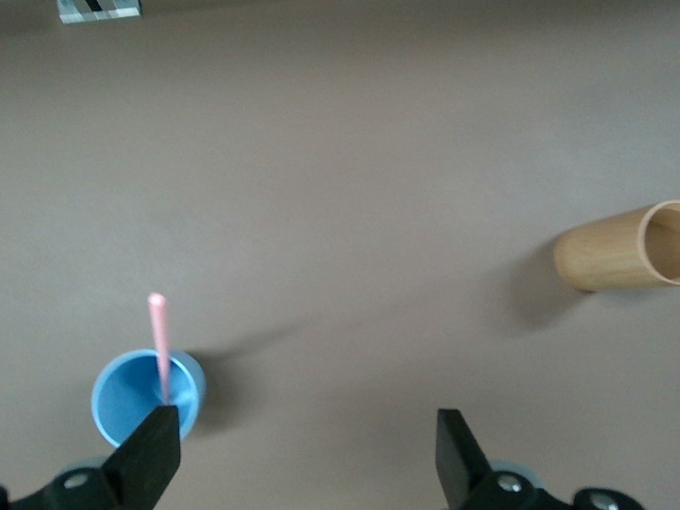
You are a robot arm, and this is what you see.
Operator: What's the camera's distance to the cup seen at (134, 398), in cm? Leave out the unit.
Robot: 40.4
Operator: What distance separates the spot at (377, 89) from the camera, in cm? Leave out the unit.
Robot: 51.3
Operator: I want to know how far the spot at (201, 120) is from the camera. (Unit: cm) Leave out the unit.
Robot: 48.3
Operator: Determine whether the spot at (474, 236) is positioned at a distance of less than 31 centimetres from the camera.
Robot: No
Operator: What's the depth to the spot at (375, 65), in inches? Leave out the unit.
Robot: 20.3
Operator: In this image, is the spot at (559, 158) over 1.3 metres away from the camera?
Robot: No
